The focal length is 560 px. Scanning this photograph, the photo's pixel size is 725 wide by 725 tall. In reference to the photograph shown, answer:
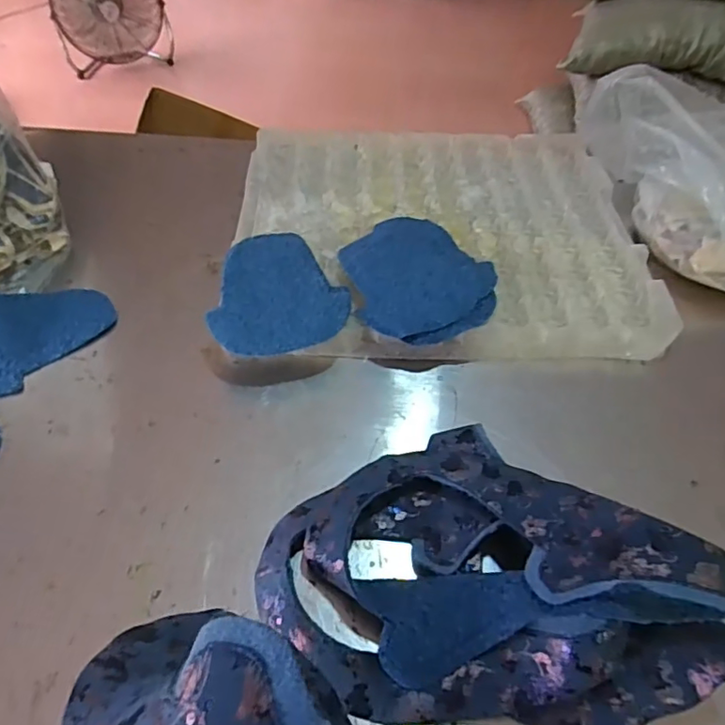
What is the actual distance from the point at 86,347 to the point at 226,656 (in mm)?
446

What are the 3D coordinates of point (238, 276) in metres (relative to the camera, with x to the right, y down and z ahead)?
(-0.122, -0.084, 0.546)

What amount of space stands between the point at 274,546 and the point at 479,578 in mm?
147

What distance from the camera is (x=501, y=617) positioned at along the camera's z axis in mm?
359

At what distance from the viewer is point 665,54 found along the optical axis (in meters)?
2.198

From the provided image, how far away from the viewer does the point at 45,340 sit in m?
0.536

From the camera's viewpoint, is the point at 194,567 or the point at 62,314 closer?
the point at 194,567

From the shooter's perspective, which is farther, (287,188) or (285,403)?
(287,188)

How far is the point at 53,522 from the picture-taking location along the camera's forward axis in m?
0.428

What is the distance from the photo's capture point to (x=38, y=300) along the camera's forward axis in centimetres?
56.3

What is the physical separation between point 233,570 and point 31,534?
15.9 centimetres

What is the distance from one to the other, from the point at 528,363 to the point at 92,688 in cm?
44.8

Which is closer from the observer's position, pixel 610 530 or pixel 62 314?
pixel 610 530

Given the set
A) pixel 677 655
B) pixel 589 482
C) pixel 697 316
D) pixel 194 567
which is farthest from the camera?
pixel 697 316

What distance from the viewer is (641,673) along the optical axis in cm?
33.5

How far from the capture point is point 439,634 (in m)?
0.364

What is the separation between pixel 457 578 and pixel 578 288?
1.187ft

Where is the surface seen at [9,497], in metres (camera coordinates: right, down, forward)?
(-0.279, 0.107, 0.440)

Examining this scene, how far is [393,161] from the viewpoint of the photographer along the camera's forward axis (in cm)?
72.8

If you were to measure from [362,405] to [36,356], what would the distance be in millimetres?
314

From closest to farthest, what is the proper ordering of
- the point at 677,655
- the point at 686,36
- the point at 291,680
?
1. the point at 291,680
2. the point at 677,655
3. the point at 686,36

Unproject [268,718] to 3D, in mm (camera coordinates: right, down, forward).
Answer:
(-27, 104, 162)

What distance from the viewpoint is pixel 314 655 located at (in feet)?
1.181
